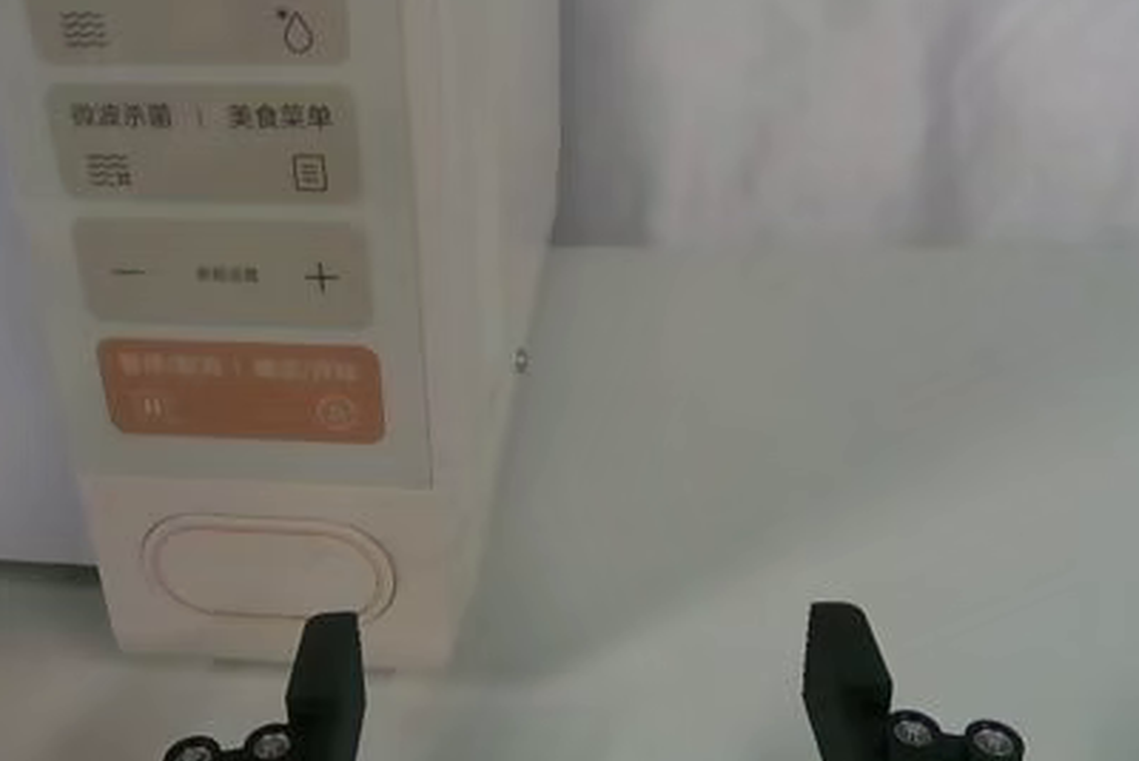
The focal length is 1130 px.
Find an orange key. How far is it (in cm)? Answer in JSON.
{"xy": [240, 394], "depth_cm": 22.5}
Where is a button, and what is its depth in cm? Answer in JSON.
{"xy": [269, 571], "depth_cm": 24.5}
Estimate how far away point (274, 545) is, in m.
0.24
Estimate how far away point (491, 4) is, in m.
0.26
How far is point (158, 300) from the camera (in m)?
0.22
